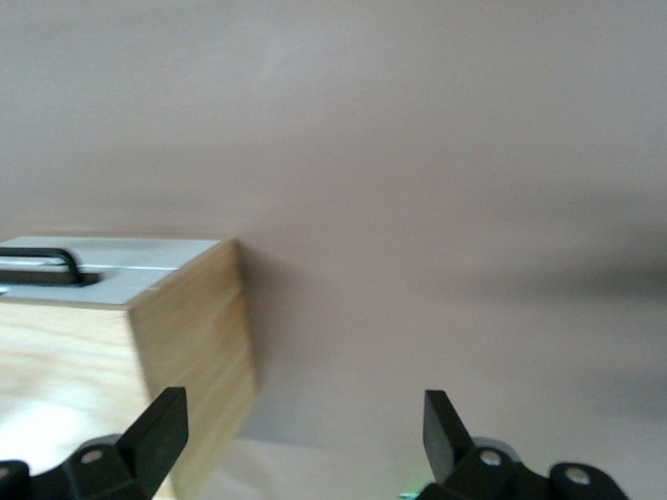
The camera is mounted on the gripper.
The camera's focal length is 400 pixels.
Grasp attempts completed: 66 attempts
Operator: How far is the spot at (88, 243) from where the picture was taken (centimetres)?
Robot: About 54.7 cm.
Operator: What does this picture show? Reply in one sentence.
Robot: A robot gripper's two black fingers are in front of a plain pale surface, with a light wooden box that has a black handle on its grey top at the left.
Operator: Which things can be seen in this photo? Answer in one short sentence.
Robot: A wooden box with a grey top and a black handle, two black gripper fingers and a plain pale surface are in view.
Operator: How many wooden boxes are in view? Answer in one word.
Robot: One
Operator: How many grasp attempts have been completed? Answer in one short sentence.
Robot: 66 grasp attempts have been completed.
